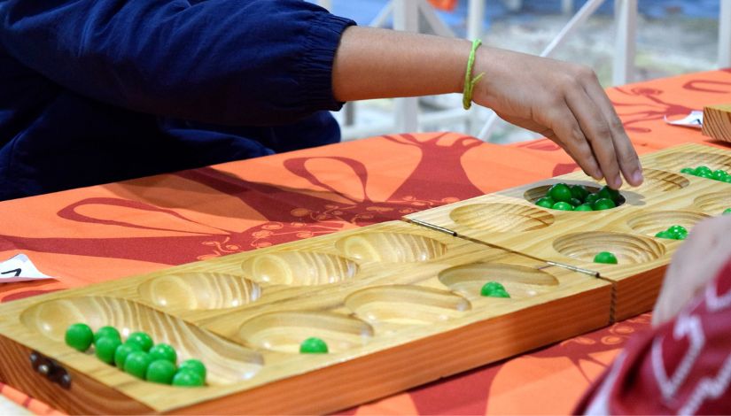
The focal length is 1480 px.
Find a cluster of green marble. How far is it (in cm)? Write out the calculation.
Position in the image: (136, 355)
Opposite edges: (66, 332), (204, 380)
Size in pixels = sqrt((204 - 66)^2 + (380 - 332)^2) = 146 px
True size ≈ 9.0 cm
Distance = focal length * true size / size in pixels = 1480 * 9.0 / 146 = 91.2 cm
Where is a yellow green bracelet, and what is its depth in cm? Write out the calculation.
Position in the image: (469, 77)
Opposite edges: (465, 109), (476, 39)
Size in pixels = sqrt((476 - 465)^2 + (109 - 39)^2) = 71 px
True size ≈ 5.8 cm
Distance = focal length * true size / size in pixels = 1480 * 5.8 / 71 = 120.9 cm
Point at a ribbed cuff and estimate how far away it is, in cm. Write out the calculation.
Position in the image: (321, 61)
Opposite edges: (314, 108), (327, 12)
Size in pixels = sqrt((327 - 314)^2 + (108 - 12)^2) = 97 px
True size ≈ 8.0 cm
Distance = focal length * true size / size in pixels = 1480 * 8.0 / 97 = 122.1 cm
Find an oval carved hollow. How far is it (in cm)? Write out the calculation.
Position in the image: (151, 323)
Opposite edges: (24, 311), (261, 364)
Size in pixels = sqrt((261 - 24)^2 + (364 - 311)^2) = 243 px
True size ≈ 16.0 cm
Distance = focal length * true size / size in pixels = 1480 * 16.0 / 243 = 97.4 cm
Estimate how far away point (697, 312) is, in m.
0.789
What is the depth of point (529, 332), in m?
0.970
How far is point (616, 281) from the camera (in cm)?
100.8
